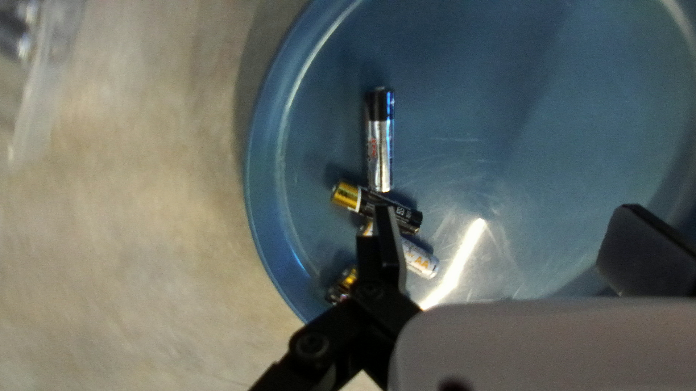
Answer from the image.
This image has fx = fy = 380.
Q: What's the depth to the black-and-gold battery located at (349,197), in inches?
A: about 7.6 in
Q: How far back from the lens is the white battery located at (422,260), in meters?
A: about 0.212 m
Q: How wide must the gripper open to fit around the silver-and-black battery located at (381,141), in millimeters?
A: about 13 mm
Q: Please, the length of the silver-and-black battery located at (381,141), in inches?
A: about 2.0 in
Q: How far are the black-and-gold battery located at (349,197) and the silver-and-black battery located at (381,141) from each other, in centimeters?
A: about 3.2 cm
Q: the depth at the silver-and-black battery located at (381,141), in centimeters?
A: about 18.7 cm
